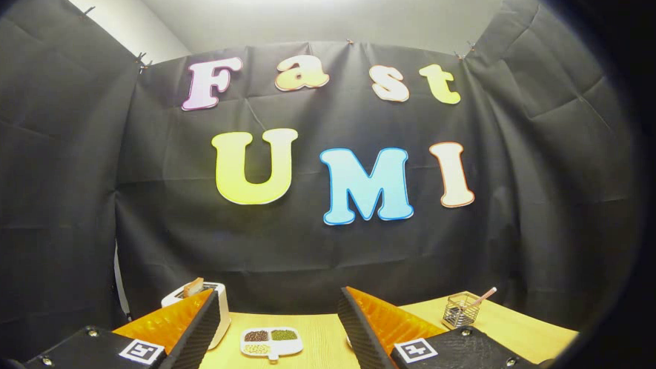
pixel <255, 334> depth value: 49 centimetres
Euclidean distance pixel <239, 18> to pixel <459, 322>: 282 centimetres
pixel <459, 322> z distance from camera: 49 centimetres
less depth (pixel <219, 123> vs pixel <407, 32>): pixel <219, 123>
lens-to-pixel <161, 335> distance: 7 centimetres
